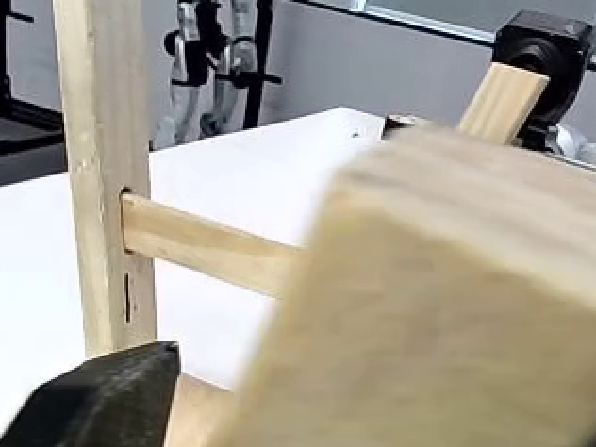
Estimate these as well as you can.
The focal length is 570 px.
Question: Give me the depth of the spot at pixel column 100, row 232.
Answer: approx. 27.7 cm

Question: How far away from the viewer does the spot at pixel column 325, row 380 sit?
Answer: approx. 6.2 cm

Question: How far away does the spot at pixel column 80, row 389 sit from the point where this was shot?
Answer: approx. 6.7 cm

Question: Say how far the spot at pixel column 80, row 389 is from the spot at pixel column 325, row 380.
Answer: approx. 2.9 cm

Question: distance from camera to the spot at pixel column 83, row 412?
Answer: approx. 6.4 cm

